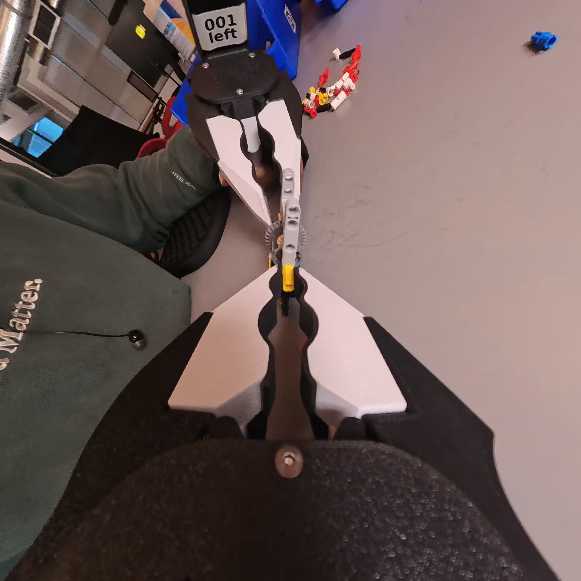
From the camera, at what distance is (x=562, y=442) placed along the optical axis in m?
0.08

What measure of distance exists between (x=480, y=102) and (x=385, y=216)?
0.09m

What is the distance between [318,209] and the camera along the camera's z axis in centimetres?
21.4

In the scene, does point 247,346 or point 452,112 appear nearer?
point 247,346

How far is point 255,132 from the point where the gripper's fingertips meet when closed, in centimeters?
14.7

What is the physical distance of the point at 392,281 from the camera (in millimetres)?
143

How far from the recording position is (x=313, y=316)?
0.10 metres

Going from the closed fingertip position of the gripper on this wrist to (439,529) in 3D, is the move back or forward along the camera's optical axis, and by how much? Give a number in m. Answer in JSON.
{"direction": "back", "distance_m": 0.111}

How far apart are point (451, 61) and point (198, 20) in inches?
7.30

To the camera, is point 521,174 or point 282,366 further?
point 282,366

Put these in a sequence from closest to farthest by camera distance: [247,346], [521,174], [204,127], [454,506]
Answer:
[454,506], [247,346], [521,174], [204,127]

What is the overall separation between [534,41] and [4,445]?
0.42 meters

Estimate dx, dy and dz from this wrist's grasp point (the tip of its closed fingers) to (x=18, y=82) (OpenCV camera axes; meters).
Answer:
(-4.747, -3.615, 4.094)

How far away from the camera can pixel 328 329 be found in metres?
0.09

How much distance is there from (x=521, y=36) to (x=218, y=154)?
20.5 centimetres

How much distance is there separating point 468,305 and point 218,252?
0.900 feet

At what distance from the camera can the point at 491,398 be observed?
0.316ft

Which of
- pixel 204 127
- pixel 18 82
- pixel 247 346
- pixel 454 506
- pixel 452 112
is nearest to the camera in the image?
pixel 454 506

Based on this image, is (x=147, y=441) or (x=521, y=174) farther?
(x=521, y=174)

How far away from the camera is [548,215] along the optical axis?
0.11 m

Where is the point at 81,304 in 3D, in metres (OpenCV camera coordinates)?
(-0.210, 0.014, 0.245)

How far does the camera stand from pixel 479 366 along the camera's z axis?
10.2 cm

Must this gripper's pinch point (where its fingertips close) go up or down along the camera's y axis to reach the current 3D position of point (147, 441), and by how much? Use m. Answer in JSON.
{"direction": "down", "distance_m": 0.049}

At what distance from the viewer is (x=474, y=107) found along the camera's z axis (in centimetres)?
15.0

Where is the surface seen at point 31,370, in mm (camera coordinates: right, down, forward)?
(-210, 65, 197)

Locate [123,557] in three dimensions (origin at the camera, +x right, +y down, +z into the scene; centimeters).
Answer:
(-2.6, 4.2, 3.8)

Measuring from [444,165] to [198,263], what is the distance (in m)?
0.28
